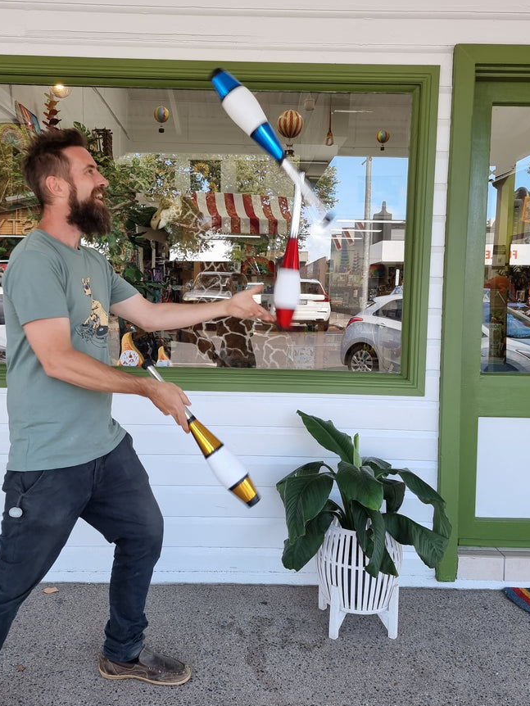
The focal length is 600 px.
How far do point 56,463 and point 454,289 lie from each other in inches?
78.4

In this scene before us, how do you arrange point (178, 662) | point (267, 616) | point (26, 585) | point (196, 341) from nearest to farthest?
point (26, 585) < point (178, 662) < point (267, 616) < point (196, 341)

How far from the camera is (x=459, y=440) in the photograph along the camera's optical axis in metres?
3.03

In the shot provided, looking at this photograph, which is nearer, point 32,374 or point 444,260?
point 32,374

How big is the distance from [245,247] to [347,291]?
935mm

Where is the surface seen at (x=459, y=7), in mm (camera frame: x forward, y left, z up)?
(2804, -909, 1615)

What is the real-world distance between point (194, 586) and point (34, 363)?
1.64 meters

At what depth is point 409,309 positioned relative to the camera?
118 inches

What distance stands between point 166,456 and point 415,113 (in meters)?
2.08

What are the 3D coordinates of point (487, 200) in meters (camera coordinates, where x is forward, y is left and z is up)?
(3.04, -1.12, 0.77)

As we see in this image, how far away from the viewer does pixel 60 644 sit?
247 centimetres

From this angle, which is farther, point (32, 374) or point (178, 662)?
point (178, 662)

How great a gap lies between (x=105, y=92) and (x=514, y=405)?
271 centimetres

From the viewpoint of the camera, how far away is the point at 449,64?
2.84m

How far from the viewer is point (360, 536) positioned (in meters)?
2.41

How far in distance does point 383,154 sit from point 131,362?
183cm

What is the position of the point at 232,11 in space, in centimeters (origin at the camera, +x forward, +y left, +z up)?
(278, 16, 160)

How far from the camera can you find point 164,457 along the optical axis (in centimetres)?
298

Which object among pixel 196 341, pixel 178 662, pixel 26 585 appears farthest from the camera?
pixel 196 341

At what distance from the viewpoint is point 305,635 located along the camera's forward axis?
2.60 metres

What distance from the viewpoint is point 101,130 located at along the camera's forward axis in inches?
142

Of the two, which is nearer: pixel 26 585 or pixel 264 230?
pixel 26 585

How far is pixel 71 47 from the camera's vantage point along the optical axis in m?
2.78
